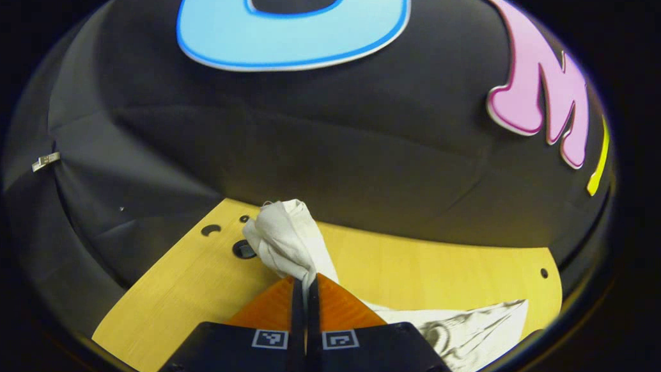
### What is the distance between the camera and the trousers located at 288,239 (cm)?
14.4

### If you measured straight from the trousers located at 288,239 to the point at 411,271 with a ruler, what would you get (cm)?
31.5

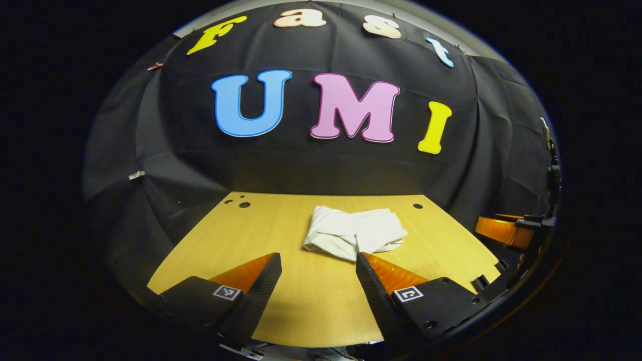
### What is the distance between the camera and the wooden table located at 311,301 (cm)?
27.2

### If you measured straight from the wooden table located at 311,301 to the point at 441,105 with a ruler, what would you get (cm)?
93.7

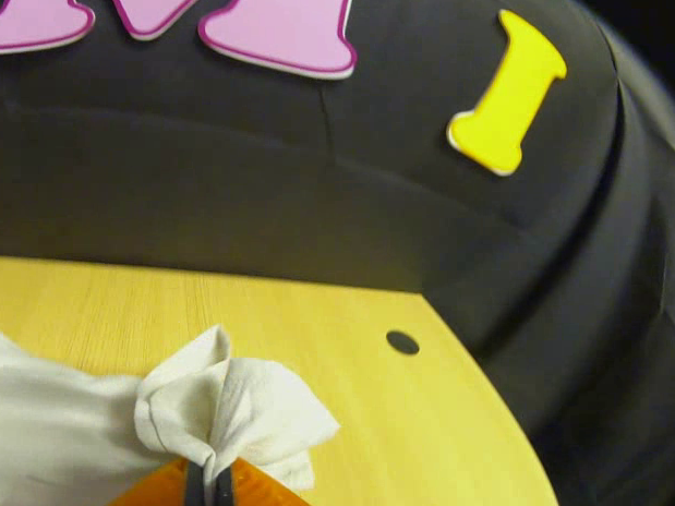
### What is the distance between the camera and the yellow desk located at 442,449 (cm)?
31.5

### If you measured straight from the point at 240,122 to the yellow desk located at 442,449 with a ruler, what would you get (cm)?
41.7

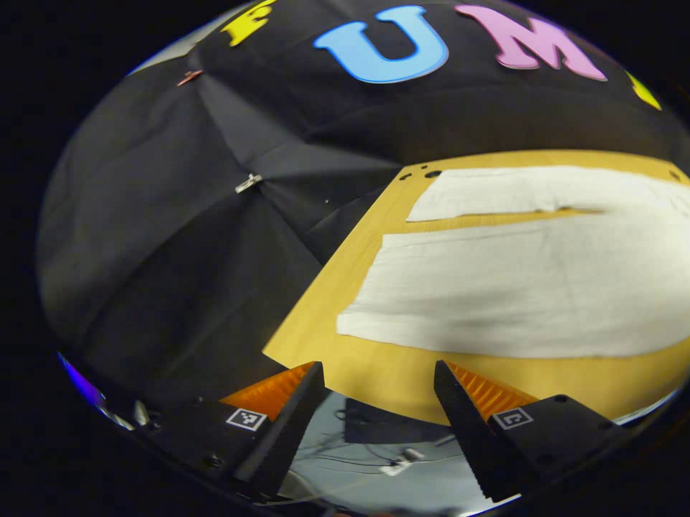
### What is the distance between the camera and the point at 486,235 (cm)?
30.1

### If you measured straight from the wooden table located at 379,366 to the white trousers located at 537,280 with a ruler, what would you get (cm)?
23.0

